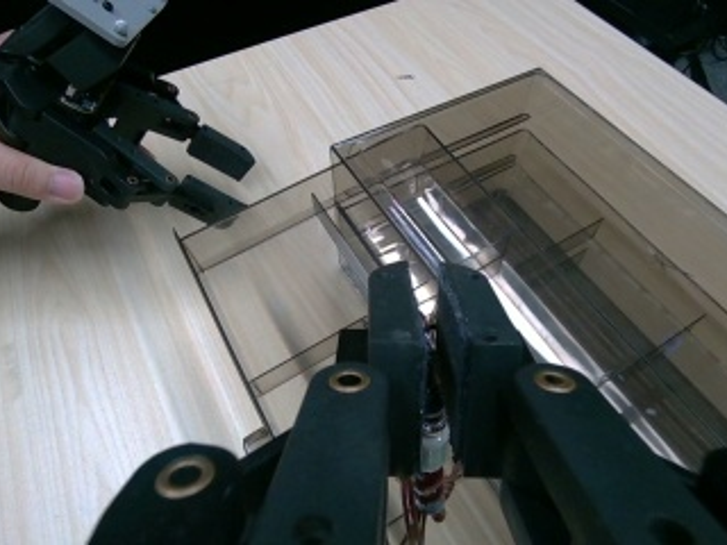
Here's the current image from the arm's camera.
Q1. Are the camera and point (569, 82) separated by more than 0.2 m?
A. Yes
B. No
A1. A

Q2. please estimate depth for point (114, 214)
A. 0.73 m
B. 0.17 m
C. 0.35 m
A2. C

Q3. Point (7, 319) or point (105, 478), farther from camera?
A. point (105, 478)
B. point (7, 319)
A3. B

Q4. Please estimate how far point (39, 362) lies from point (7, 319).
A. 0.02 m
B. 0.04 m
C. 0.09 m
D. 0.19 m
A4. B

Q5. the depth at point (39, 362)?
A. 0.29 m
B. 0.15 m
C. 0.04 m
D. 0.08 m
A5. A

Q6. Depth estimate for point (239, 414), please.
A. 0.28 m
B. 0.52 m
A6. A

